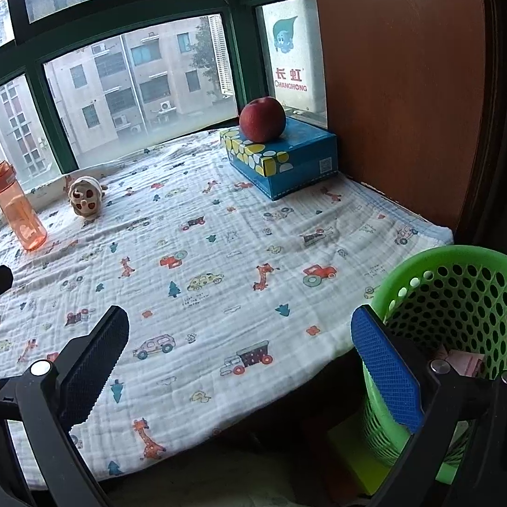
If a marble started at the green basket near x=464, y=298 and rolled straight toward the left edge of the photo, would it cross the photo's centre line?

yes

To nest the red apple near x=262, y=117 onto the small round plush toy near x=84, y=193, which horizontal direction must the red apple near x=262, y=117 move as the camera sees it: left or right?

left

